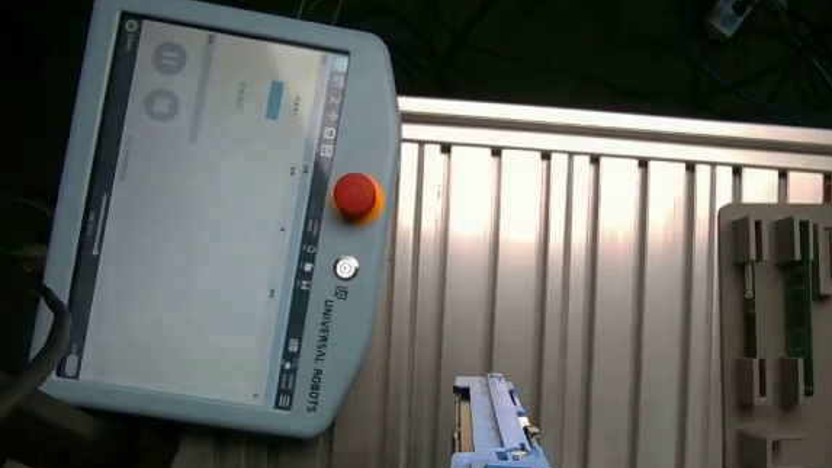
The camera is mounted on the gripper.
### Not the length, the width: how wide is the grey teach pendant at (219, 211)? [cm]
Around 23.2 centimetres, I'd say.

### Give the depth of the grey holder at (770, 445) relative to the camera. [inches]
I'd say 16.5 inches.

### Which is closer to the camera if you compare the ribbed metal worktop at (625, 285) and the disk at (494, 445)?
The disk sits closer.

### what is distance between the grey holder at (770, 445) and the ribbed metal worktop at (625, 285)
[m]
approx 0.159 metres

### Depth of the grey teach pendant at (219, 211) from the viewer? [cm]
Roughly 40.7 centimetres.

